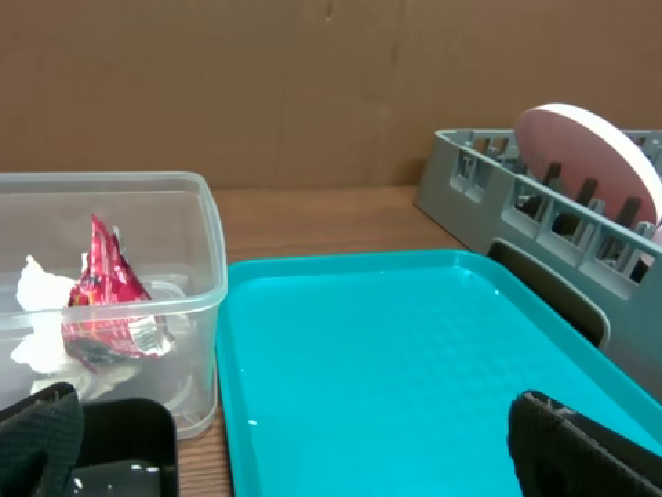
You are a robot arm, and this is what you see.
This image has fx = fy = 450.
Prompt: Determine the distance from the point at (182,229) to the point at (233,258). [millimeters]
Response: about 89 mm

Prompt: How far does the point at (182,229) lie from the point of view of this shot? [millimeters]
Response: about 375 mm

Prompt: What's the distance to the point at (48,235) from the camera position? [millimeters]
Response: about 346 mm

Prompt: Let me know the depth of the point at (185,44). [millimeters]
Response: about 501 mm

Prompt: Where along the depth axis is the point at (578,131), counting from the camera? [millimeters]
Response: about 447 mm

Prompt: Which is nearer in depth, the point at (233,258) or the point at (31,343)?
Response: the point at (31,343)

